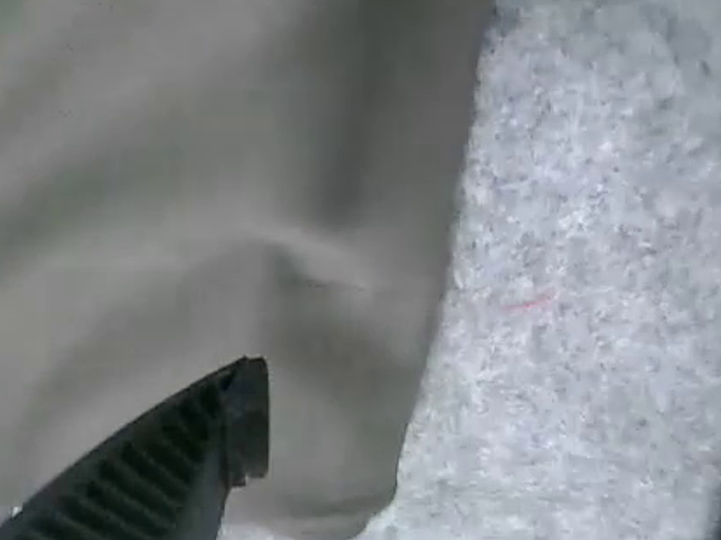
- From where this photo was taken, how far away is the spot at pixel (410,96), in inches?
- Depth: 6.4 inches.
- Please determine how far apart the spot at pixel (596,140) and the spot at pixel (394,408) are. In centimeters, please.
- My estimate is 8.0 centimeters.
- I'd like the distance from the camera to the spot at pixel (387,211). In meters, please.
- 0.174 meters, roughly.
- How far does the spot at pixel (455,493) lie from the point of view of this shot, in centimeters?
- The camera is 21.0 centimeters from the spot at pixel (455,493).
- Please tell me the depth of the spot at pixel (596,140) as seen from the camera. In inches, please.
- Maybe 6.7 inches.
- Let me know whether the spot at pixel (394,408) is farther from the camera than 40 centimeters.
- no
